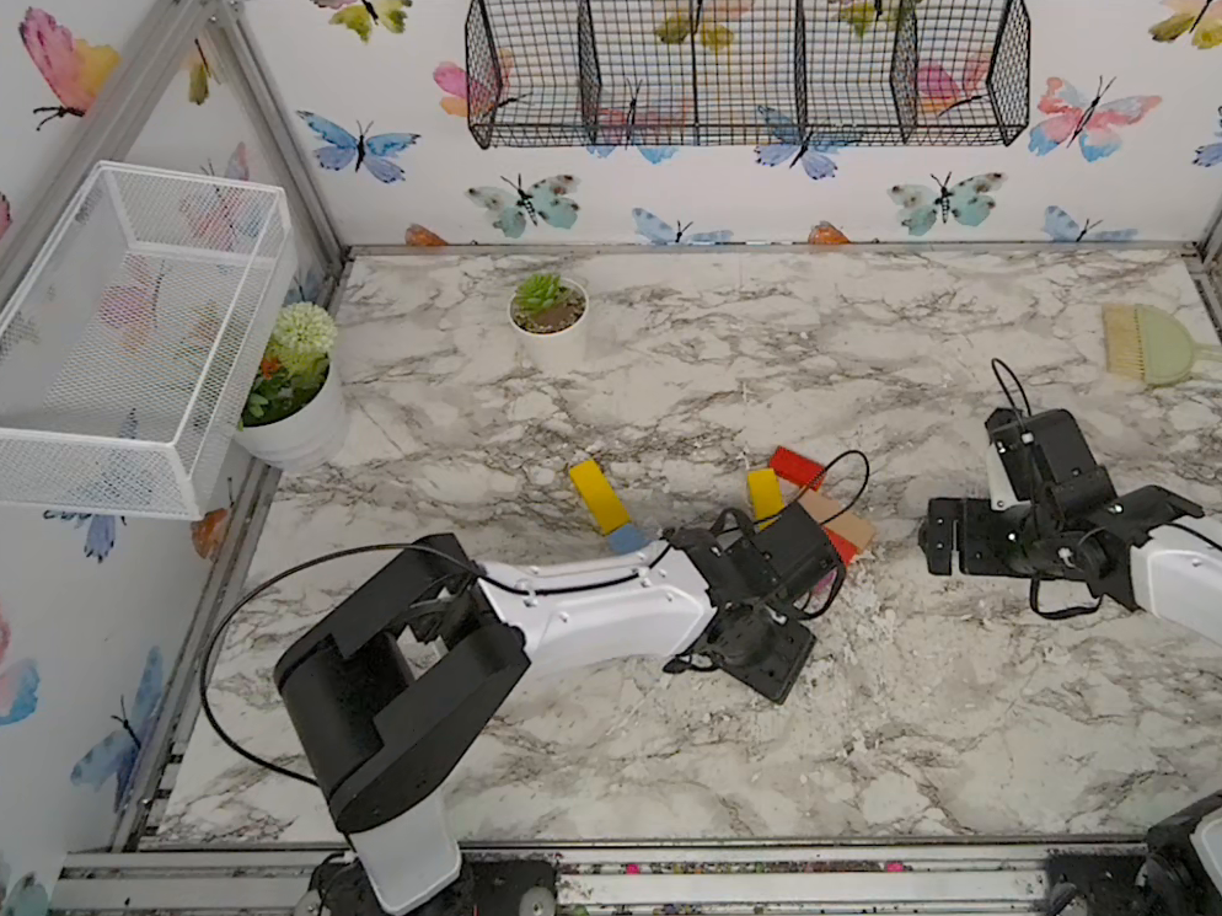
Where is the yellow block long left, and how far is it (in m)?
(611, 515), 0.983 m
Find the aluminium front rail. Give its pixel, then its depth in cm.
(973, 900), 76.3 cm
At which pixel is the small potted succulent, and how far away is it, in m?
(548, 310), 1.058 m
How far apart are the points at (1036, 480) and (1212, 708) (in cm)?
35.0
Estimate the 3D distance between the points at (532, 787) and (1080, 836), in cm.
47.8
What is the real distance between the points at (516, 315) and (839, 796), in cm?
59.8
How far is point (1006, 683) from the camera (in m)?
0.88
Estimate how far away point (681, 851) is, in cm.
78.6
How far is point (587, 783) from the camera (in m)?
0.82
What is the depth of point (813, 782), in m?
0.82
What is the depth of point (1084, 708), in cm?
86.0
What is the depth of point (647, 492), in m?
1.01
